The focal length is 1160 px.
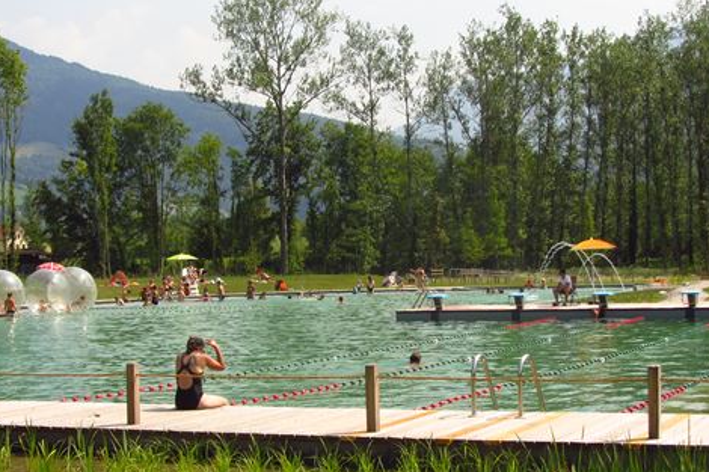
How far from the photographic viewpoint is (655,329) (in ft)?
92.7

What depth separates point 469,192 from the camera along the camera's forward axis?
248ft

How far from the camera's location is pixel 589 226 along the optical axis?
225 ft

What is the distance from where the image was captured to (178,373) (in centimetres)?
1338

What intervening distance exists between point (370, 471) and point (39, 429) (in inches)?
213

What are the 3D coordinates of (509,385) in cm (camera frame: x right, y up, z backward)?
(249, -241, -1856)

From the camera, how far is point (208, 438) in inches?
458

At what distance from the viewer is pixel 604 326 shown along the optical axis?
97.6ft

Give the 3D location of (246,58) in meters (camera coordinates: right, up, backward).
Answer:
(-5.94, 9.81, -64.56)

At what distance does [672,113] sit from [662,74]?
9.57 ft

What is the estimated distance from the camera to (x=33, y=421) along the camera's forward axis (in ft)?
42.4

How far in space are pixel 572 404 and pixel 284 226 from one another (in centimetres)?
4933

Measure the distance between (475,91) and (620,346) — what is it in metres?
44.4

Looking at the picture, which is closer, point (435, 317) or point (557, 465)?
point (557, 465)

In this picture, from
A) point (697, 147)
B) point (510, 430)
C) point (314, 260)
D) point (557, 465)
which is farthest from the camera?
point (314, 260)

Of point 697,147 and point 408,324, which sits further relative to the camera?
point 697,147

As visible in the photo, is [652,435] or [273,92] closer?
[652,435]

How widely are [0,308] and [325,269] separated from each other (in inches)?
1468

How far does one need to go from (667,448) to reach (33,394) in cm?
1211

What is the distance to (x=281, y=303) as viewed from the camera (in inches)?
1783

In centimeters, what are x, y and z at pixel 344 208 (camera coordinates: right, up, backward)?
(-65, 181, -7747)

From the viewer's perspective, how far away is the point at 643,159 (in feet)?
233

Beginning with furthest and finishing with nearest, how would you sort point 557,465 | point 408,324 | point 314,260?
1. point 314,260
2. point 408,324
3. point 557,465
